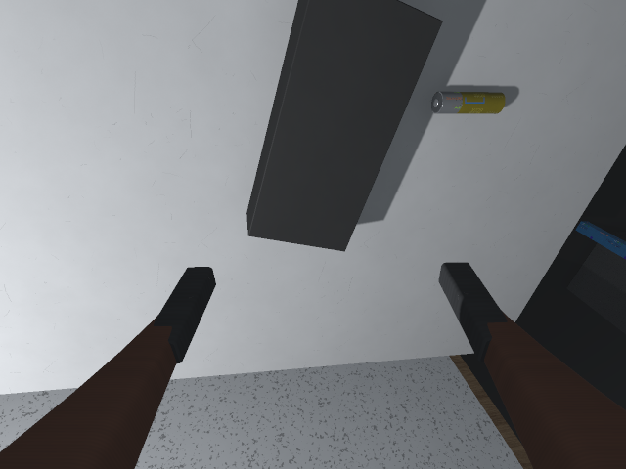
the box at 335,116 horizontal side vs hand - Right.
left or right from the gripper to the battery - Right.
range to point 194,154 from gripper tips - 25.6 centimeters.
